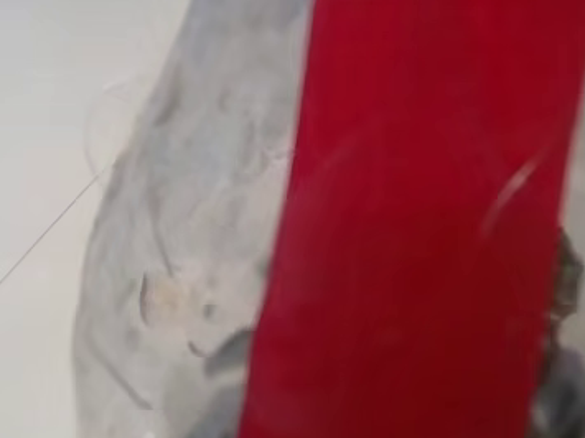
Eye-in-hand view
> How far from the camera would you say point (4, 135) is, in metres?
0.357 metres
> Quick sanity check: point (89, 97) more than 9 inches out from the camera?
yep
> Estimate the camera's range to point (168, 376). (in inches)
5.3 inches
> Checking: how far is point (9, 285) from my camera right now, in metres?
0.259 metres
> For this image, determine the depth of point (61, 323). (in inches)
9.3 inches
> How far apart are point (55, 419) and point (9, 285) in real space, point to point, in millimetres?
77 millimetres
